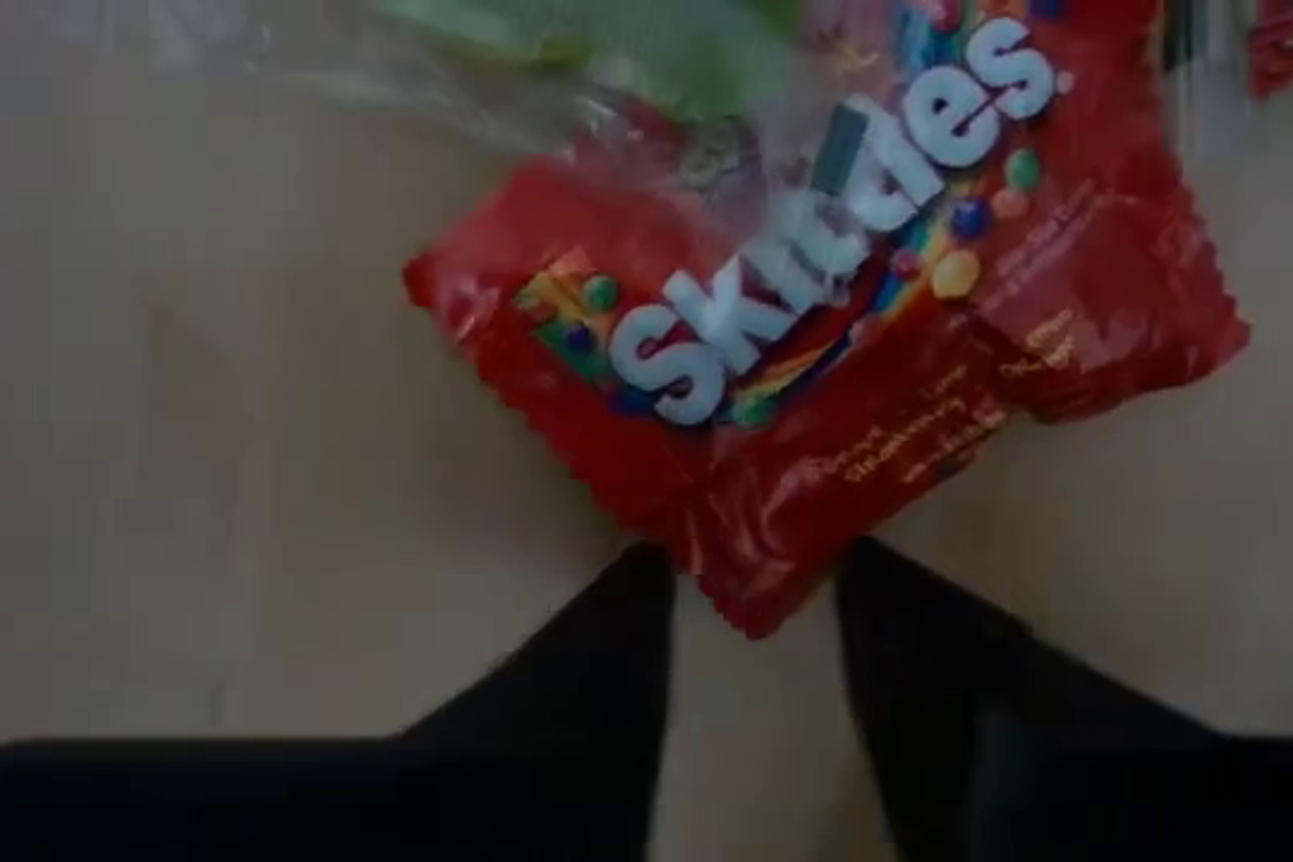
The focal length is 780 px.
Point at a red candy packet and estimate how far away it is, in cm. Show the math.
Pixel: (769, 345)
Edge pixels: (559, 451), (1154, 98)
Size in pixels = sqrt((1154 - 559)**2 + (451 - 98)**2) = 692 px
Physical size ~ 7.5 cm
Depth = focal length * physical size / size in pixels = 780 * 7.5 / 692 = 8.5 cm
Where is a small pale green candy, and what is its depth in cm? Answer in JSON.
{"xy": [1026, 171], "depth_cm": 8.2}
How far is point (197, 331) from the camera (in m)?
0.087
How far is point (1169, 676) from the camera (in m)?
0.129
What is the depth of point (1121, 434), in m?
0.109
